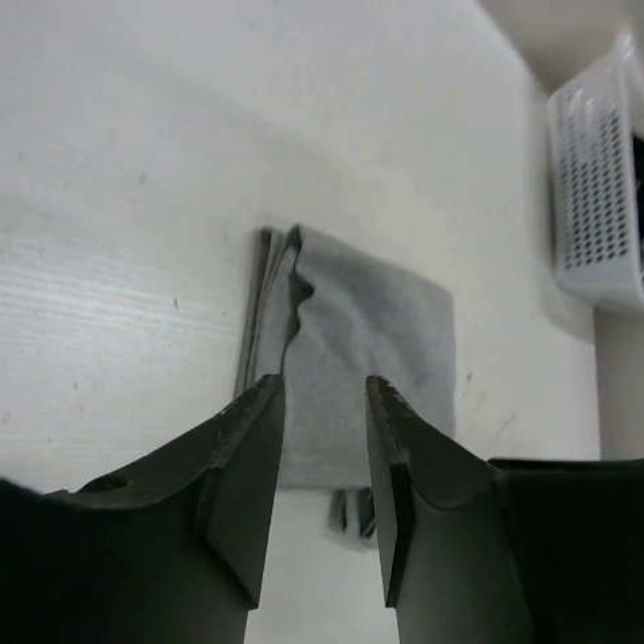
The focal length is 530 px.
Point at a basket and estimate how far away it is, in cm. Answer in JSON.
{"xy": [607, 103], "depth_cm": 64.5}
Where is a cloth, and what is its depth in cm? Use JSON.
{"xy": [338, 315], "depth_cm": 32.4}
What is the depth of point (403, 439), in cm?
9.4
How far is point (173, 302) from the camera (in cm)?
26.8
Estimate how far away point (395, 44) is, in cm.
44.8
